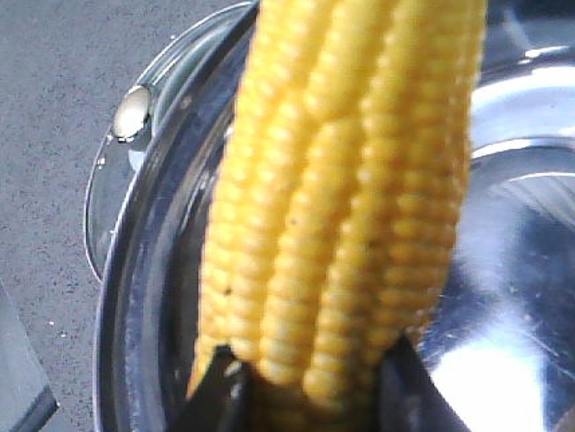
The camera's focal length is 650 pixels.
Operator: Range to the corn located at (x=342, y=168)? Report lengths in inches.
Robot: About 3.7 inches from the camera.
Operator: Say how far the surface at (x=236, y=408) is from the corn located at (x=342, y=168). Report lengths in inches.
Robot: I'd say 1.4 inches.
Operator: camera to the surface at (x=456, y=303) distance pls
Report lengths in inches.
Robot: Depth: 10.3 inches.
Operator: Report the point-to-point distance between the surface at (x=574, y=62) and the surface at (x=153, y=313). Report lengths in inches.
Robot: Just about 6.6 inches.
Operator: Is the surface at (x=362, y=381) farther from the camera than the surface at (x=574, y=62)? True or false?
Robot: false
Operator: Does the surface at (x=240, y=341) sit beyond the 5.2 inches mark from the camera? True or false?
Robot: false
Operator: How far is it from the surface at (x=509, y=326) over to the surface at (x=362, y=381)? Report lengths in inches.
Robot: Close to 6.8 inches.
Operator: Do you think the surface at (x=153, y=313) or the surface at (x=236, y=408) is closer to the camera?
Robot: The surface at (x=236, y=408) is in front.
